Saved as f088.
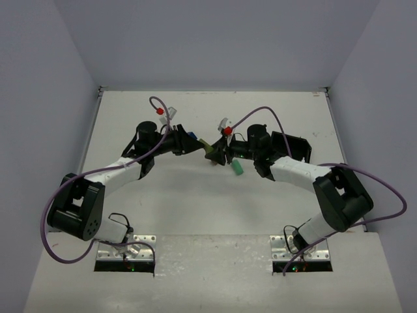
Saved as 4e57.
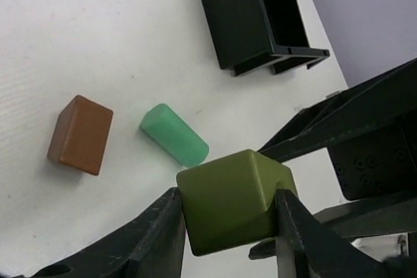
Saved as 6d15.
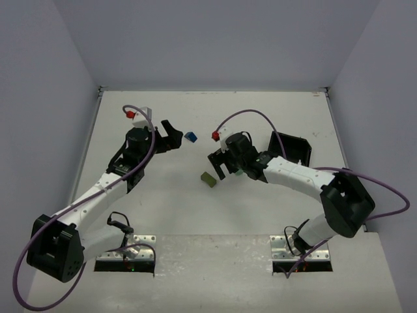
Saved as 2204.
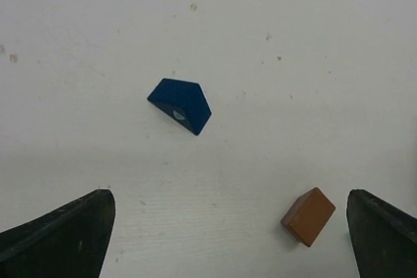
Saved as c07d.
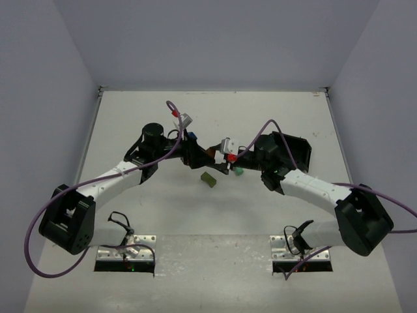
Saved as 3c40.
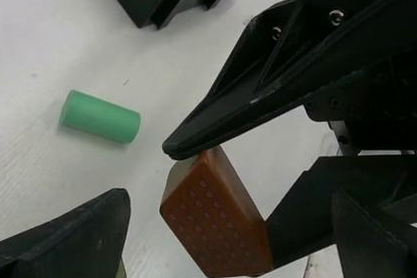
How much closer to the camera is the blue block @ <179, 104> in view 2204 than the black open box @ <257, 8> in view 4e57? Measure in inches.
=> 2.6 inches.
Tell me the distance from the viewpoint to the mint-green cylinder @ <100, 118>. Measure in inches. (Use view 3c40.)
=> 12.7 inches.
